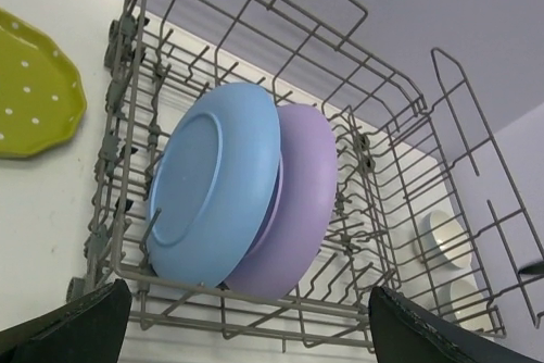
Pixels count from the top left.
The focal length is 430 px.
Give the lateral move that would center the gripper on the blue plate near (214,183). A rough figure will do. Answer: 3 centimetres left, more or less.
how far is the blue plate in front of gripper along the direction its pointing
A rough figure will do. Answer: 16 centimetres from the fingertips.
